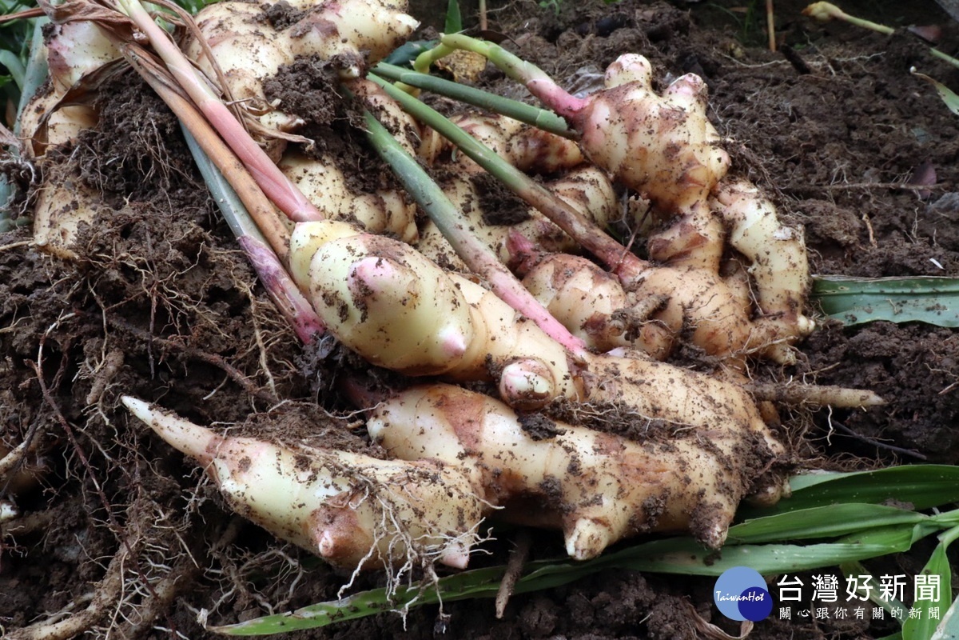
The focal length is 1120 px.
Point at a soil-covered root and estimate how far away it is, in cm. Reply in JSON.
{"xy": [583, 466], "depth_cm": 39.4}
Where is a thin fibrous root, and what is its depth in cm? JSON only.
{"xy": [815, 395], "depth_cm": 43.1}
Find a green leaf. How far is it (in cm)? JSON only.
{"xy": [820, 523], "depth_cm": 41.2}
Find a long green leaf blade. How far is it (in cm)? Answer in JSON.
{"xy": [567, 574], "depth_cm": 40.1}
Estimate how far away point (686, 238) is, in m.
0.470
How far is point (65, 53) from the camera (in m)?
0.459
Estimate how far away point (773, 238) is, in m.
0.465
